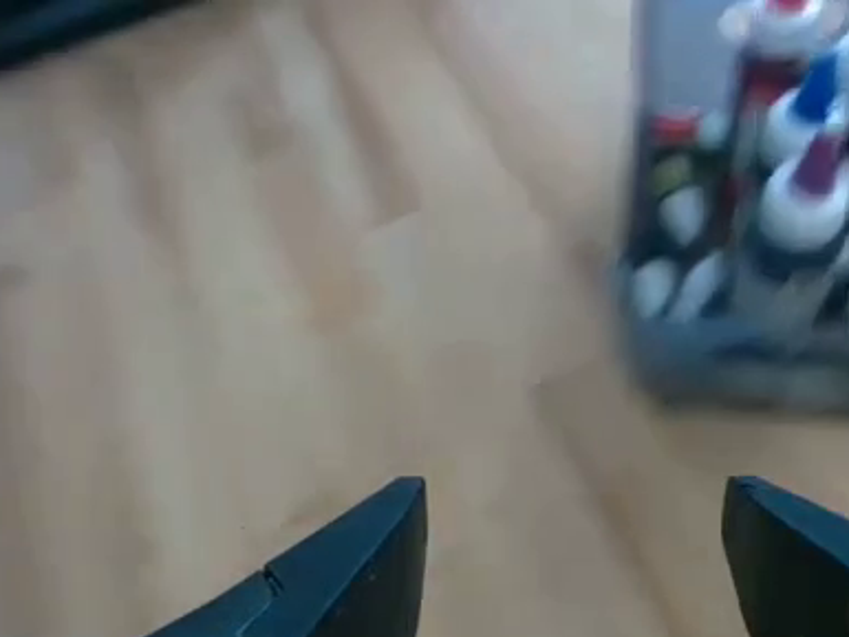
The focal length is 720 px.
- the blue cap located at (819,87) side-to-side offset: 3.5 in right
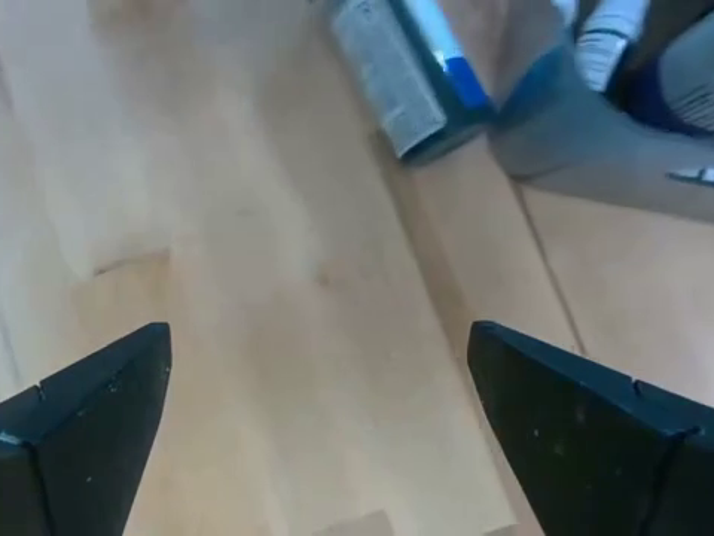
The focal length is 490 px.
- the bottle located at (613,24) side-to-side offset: 3.9 in right
